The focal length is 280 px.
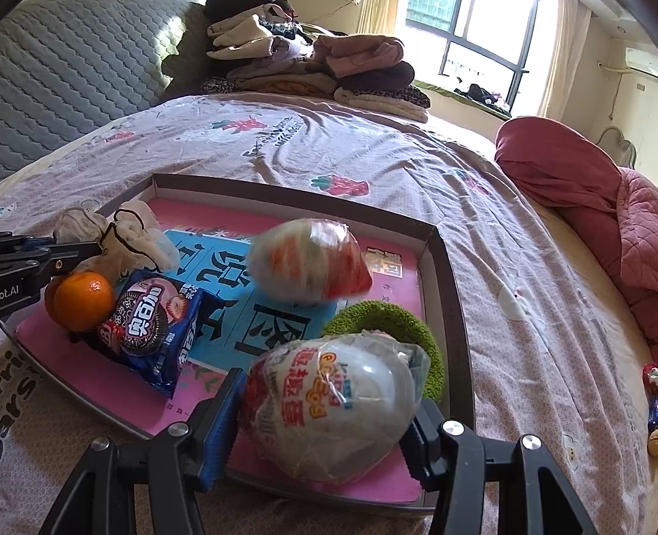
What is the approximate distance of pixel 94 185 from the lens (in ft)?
0.91

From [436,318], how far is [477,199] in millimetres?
309

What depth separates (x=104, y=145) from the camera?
1.283 feet

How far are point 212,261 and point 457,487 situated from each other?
0.20 metres

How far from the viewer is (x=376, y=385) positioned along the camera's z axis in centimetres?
7.3

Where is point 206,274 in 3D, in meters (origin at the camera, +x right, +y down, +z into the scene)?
(-0.088, 0.004, 0.190)

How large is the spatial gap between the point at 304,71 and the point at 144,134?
834mm

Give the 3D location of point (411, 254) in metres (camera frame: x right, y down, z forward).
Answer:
(0.074, -0.013, 0.247)

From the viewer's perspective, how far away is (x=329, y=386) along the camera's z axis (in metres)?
0.07

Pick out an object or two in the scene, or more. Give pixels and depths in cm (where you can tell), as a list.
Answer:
- green fuzzy ring [394, 324]
- pink printed floor [401, 294]: 20.6 cm
- red quilt [620, 218]
- blue cookie packet [151, 333]: 11.6 cm
- blurred wrapped toy egg [307, 266]: 12.9 cm
- cream drawstring pouch [137, 236]: 14.4 cm

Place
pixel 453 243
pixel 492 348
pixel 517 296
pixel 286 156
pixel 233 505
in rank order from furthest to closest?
pixel 286 156 → pixel 453 243 → pixel 517 296 → pixel 492 348 → pixel 233 505

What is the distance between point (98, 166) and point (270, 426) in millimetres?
487

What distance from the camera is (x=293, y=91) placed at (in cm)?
99.8

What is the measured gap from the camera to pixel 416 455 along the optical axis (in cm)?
6.6

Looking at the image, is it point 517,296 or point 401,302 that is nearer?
point 401,302

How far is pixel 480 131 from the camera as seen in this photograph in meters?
2.26

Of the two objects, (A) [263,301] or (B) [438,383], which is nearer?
(B) [438,383]

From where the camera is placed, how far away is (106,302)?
0.12m
